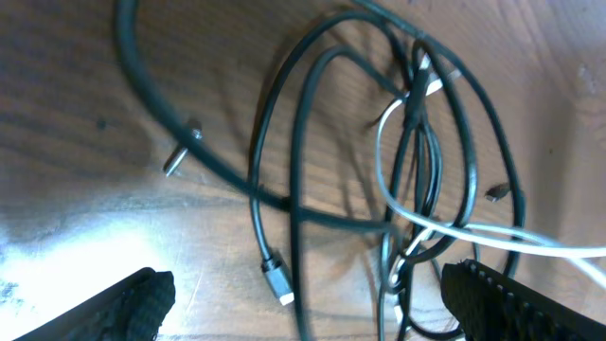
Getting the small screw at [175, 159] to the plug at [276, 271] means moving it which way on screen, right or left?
right
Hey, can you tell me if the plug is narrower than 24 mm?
yes
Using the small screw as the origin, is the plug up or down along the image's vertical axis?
down
